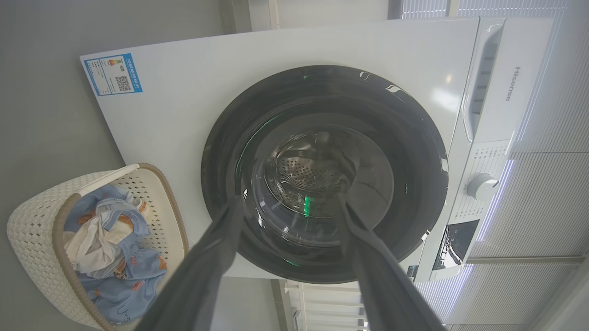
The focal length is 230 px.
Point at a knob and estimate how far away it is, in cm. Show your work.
Position in the image: (482, 186)
Opposite edges: (475, 199), (490, 175)
Size in pixels = √((490 − 475)² + (199 − 175)²) = 28 px
Real size ≈ 5.3 cm
Depth = focal length × real size ÷ size in pixels = 230 × 5.3 ÷ 28 = 43.5 cm
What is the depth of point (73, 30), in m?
0.412
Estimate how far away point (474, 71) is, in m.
0.337
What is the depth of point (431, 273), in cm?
53.8
